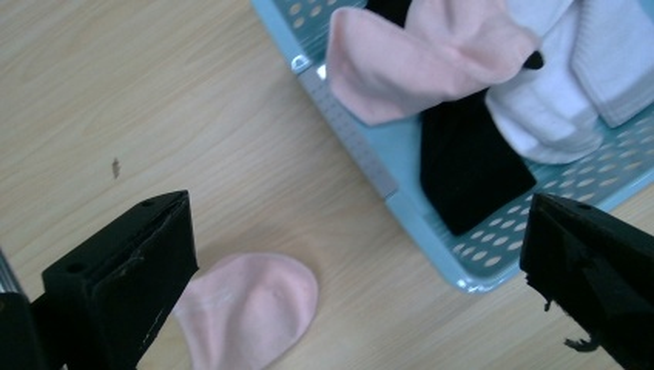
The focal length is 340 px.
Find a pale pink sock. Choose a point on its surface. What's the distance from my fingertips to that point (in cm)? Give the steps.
Where the fingertips would meet: at (355, 207), depth ≈ 11.4 cm
Pale pink sock: at (400, 70), depth ≈ 21.1 cm
Forward = object depth − fingertip depth = 21.1 − 11.4 = 9.7 cm
Right of the fingertips ≈ 3.6 cm
Down from the fingertips ≈ -8.0 cm
Distance = √(forward² + right² + down²) = √(9.7² + 3.6² + (-8.0)²) = 13.1 cm
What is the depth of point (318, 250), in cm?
25.2
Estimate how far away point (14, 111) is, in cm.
27.2
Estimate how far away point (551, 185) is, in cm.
22.2
